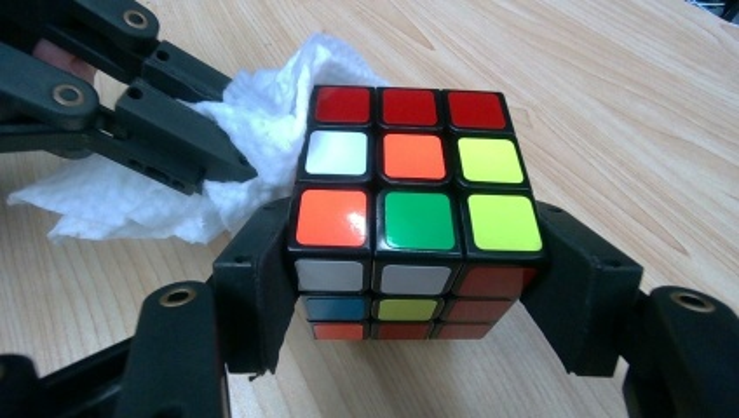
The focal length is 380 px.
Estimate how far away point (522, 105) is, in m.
0.218
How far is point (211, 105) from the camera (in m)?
0.090
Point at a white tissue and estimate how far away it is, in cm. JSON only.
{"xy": [112, 204], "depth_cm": 10.1}
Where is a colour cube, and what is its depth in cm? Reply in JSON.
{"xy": [417, 249], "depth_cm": 7.3}
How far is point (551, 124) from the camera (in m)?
0.209
